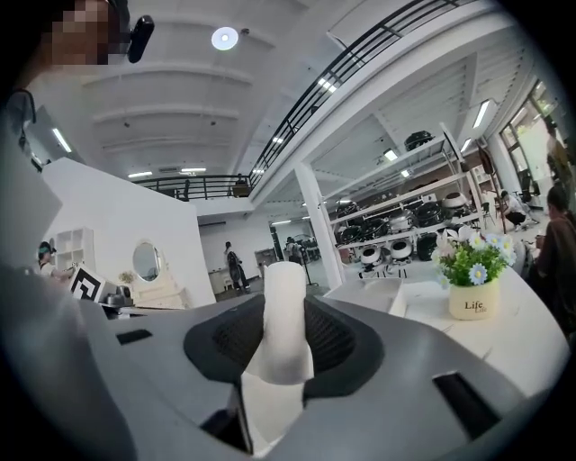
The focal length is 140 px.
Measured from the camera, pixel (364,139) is 2.23m away.
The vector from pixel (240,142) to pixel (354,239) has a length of 5.19m.
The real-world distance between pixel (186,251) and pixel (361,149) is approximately 3.98m.
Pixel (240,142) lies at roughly 4.59m from the camera.
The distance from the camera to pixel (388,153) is 2.22m.
